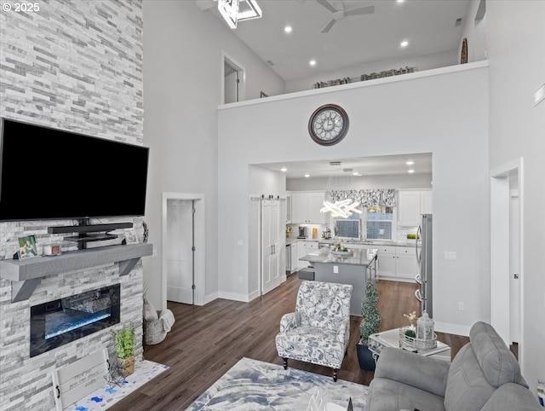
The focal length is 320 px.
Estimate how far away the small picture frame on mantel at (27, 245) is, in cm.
266.6
